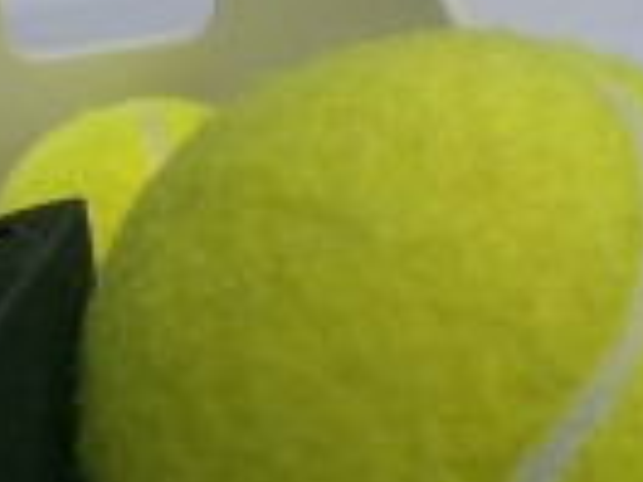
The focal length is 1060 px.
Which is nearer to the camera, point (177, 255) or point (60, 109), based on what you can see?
point (177, 255)

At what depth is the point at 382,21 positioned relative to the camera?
19.5cm

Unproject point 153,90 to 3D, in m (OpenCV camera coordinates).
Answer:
(-0.035, -0.031, 0.231)

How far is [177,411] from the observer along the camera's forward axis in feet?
0.274

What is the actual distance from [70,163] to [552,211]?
13.0 cm

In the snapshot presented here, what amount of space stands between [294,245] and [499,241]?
0.61 inches

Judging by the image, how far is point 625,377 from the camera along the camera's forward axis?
2.90 inches

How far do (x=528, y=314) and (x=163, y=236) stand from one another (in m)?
0.033

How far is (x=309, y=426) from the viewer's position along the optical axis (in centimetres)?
7.7

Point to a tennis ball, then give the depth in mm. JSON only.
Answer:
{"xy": [465, 411], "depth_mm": 74}

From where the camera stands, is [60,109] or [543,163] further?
[60,109]

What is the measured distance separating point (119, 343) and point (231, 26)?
0.469ft

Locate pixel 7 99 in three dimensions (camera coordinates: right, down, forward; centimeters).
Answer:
(-6.3, -2.8, 22.2)

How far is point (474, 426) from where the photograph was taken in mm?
74

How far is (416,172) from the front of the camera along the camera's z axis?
0.262 ft

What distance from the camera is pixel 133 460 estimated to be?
0.087m

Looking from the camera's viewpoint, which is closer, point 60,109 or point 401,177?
point 401,177

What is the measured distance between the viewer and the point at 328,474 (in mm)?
76
